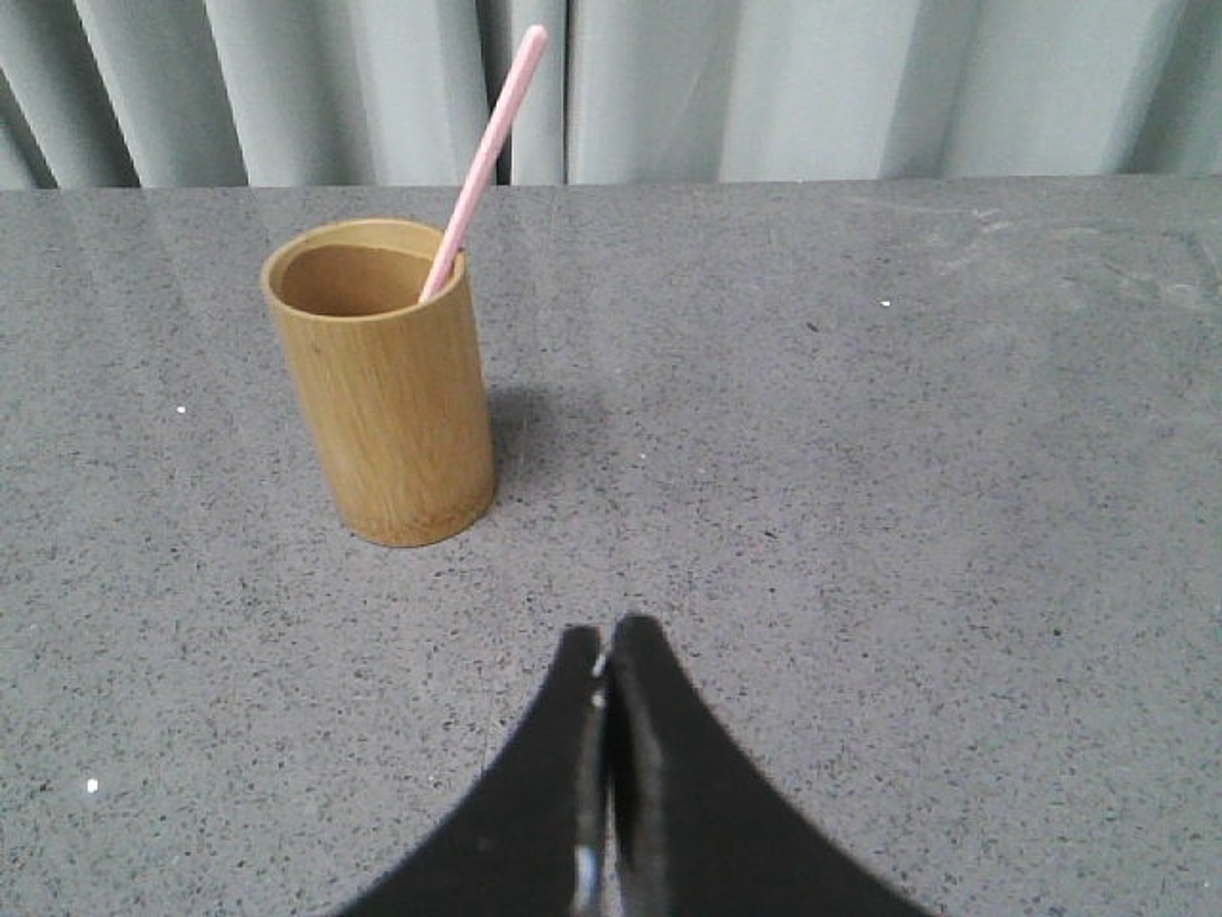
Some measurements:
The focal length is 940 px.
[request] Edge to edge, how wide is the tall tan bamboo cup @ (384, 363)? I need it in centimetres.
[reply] Around 7.5 centimeters
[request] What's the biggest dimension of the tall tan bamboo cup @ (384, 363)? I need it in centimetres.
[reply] Around 14.7 centimeters
